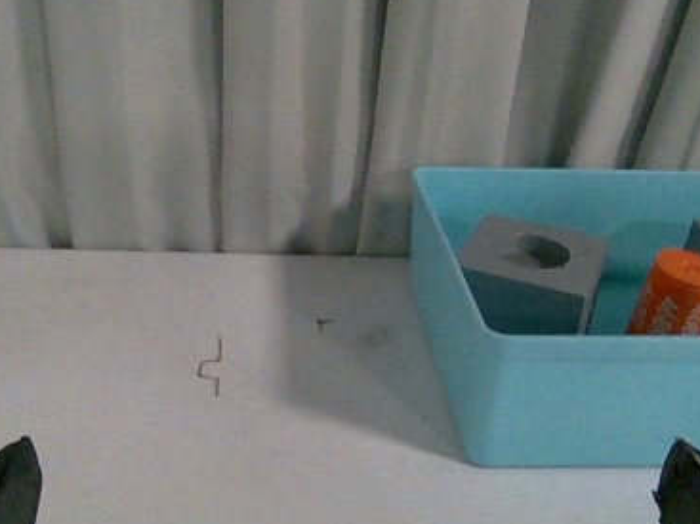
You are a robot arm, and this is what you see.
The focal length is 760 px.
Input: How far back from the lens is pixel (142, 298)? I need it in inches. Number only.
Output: 23.6
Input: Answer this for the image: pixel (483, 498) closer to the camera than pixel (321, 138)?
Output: yes
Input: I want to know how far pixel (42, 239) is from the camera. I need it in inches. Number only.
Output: 25.7
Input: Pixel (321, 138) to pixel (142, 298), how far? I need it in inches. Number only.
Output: 7.7
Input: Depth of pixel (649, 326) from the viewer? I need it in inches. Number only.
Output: 20.6
